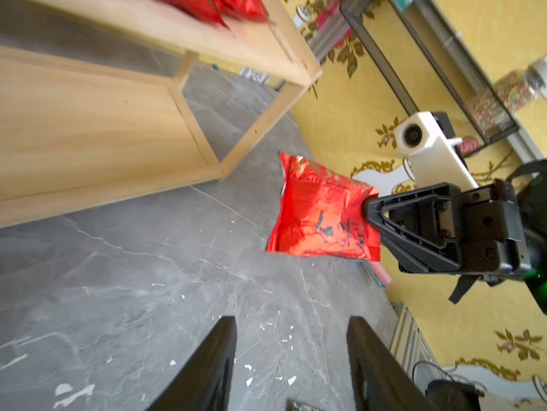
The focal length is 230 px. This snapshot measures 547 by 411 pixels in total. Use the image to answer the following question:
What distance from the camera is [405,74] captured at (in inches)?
21.84

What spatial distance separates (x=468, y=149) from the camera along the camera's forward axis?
50.6cm

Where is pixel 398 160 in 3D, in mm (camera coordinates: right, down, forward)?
(342, -115, 603)

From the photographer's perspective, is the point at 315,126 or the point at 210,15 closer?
the point at 210,15

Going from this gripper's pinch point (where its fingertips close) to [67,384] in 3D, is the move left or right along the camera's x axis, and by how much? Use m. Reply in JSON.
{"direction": "left", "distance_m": 0.169}

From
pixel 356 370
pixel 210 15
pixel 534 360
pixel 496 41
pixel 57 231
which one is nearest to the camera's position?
pixel 356 370

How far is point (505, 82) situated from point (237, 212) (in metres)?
0.509

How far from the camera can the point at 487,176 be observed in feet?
1.613

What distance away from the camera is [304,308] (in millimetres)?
395

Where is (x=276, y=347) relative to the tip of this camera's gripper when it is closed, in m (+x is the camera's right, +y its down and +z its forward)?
(-0.002, 0.138, 0.231)

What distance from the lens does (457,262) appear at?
160 mm

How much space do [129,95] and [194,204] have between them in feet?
0.537

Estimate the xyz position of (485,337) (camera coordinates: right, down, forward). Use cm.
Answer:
(53.1, 30.9, 54.5)

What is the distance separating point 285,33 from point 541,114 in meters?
0.562

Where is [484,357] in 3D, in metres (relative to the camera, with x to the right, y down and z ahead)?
(0.535, 0.361, 0.554)

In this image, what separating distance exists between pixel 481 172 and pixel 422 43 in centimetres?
30.3

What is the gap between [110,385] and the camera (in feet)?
0.689

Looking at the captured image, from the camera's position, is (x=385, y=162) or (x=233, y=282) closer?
(x=233, y=282)

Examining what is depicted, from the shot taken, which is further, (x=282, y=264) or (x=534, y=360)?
(x=534, y=360)

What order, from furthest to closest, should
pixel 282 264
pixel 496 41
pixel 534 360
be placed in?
pixel 534 360, pixel 496 41, pixel 282 264

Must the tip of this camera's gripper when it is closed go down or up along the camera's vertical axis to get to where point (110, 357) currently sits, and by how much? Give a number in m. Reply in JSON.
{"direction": "down", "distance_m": 0.078}

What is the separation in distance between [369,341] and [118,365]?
0.241 metres

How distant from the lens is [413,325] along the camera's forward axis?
2.054ft

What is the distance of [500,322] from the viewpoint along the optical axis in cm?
52.2

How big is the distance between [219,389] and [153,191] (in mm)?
250

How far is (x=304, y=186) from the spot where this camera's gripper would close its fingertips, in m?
0.070

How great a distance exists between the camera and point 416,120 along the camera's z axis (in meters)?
0.205
